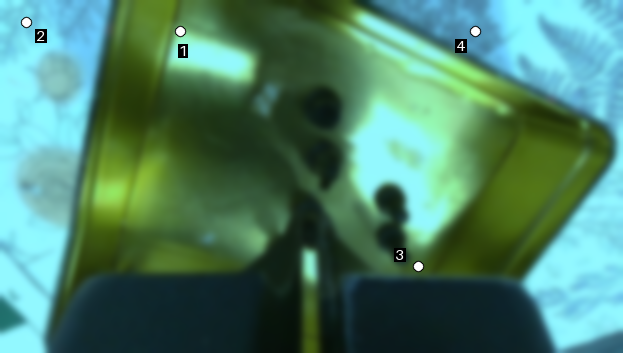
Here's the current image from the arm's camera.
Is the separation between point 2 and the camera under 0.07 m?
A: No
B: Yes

A

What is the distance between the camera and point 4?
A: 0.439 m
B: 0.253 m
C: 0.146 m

C

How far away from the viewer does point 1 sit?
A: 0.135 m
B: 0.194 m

A

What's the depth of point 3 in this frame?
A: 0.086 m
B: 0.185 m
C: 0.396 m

B

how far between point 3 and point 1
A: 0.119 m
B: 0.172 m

B

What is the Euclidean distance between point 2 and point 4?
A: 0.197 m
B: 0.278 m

A

